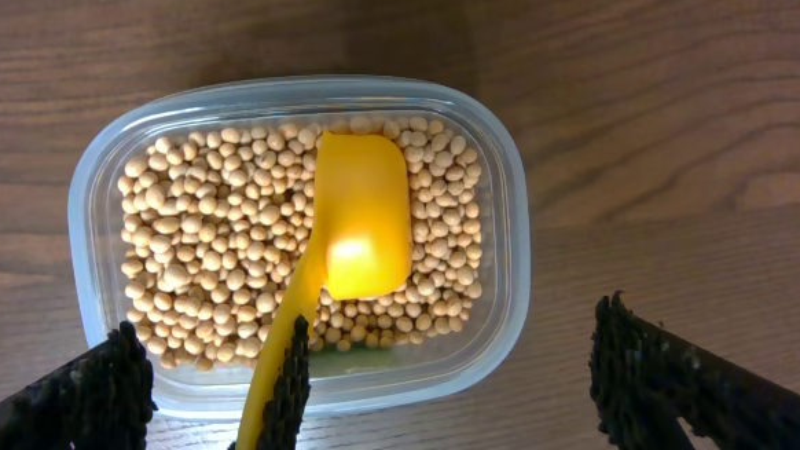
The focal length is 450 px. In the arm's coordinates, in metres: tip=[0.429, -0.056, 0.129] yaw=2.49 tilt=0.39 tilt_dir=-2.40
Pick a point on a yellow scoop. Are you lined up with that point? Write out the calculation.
Yellow scoop: at (362, 216)
Where the gripper would land: (344, 291)
Offset right in the picture ≈ 0.006 m
Offset up in the picture ≈ 0.027 m
Picture right, in the arm's axes = (cos(yaw), sin(yaw)) = (cos(2.49), sin(2.49)) = (-0.795, 0.606)
Picture up, in the arm's axes = (-sin(yaw), cos(yaw)) = (-0.606, -0.795)
Move = offset right × picture right + offset up × picture up = 0.006 × (-0.795, 0.606) + 0.027 × (-0.606, -0.795) = (-0.021, -0.018) m
New position = tip + move = (0.429, -0.056) + (-0.021, -0.018) = (0.408, -0.074) m
Length of the move = √((-0.021)² + (-0.018)²) = 0.028 m
Lined up (within 0.02 m)? 0.028 ≥ 0.02, so no
